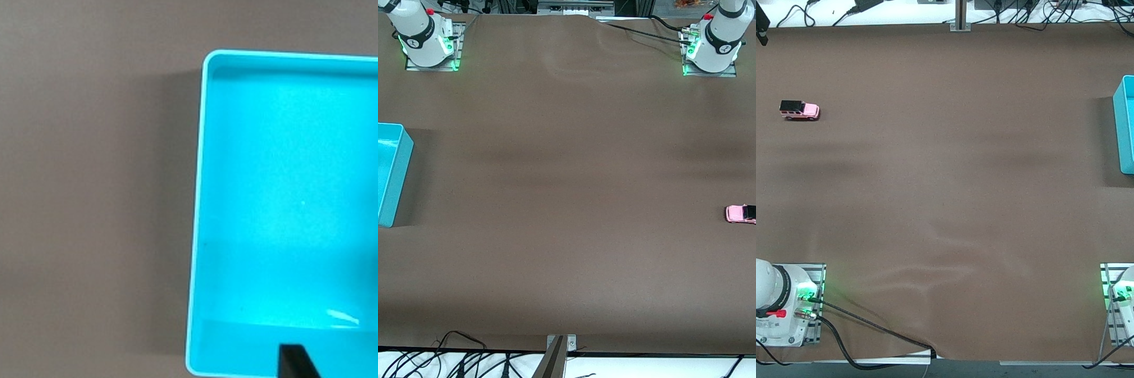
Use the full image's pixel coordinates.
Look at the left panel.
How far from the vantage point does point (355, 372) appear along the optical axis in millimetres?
517

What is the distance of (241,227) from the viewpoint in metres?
0.570

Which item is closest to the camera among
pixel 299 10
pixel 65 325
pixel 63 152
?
pixel 299 10

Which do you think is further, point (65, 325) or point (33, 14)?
point (65, 325)

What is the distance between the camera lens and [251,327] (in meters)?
0.587

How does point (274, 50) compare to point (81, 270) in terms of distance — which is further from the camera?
point (81, 270)

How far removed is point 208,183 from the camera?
0.559 meters

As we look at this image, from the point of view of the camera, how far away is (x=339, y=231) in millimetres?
567

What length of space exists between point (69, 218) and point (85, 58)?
0.184 meters

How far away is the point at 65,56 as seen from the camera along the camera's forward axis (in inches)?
21.12

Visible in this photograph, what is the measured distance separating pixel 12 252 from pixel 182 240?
0.670 ft

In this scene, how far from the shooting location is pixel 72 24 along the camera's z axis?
529 millimetres

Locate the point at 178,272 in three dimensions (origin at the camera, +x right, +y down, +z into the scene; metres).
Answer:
(-0.013, 0.097, 0.585)

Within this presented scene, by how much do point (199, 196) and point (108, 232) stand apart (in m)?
0.149

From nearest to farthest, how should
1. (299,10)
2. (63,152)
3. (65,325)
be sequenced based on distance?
(299,10) → (63,152) → (65,325)

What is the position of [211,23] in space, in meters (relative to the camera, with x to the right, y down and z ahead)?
(0.024, -0.177, 0.526)

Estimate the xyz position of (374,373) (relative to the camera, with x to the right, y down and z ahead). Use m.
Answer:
(0.189, 0.188, 0.517)

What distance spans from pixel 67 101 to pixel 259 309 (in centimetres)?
32.6

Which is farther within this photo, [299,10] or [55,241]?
[55,241]

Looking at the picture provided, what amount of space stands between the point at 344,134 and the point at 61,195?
1.061 feet

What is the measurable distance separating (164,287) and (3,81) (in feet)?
0.986

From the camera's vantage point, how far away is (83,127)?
0.552 m

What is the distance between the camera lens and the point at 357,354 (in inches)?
21.55
